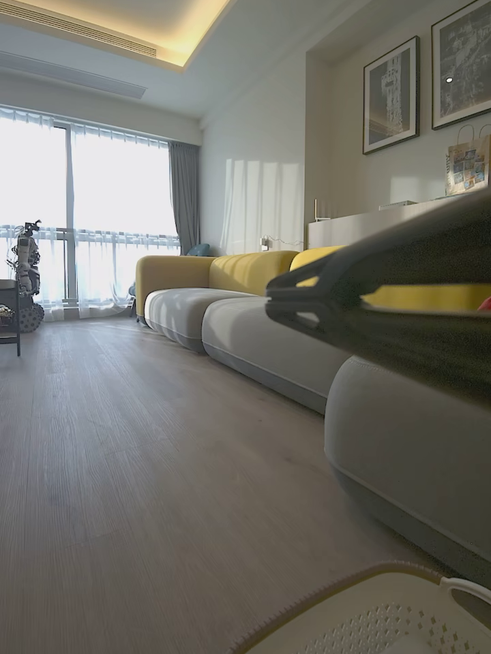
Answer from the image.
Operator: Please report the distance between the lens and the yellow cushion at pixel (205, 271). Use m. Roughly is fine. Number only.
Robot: 3.1
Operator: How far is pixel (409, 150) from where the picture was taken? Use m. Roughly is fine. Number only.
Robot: 2.1
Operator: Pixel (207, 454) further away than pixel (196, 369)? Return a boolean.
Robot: false
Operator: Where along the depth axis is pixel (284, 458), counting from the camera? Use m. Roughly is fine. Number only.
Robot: 0.9
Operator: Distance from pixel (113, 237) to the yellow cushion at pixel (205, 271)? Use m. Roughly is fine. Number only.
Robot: 1.4
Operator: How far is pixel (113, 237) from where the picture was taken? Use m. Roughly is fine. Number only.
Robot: 3.7
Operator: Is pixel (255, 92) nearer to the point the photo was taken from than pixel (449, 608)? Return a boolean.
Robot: false
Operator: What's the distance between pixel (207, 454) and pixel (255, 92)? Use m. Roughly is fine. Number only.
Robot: 3.5
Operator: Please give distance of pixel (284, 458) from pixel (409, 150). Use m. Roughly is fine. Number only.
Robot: 2.1
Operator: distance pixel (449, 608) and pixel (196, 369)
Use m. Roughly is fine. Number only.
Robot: 1.4
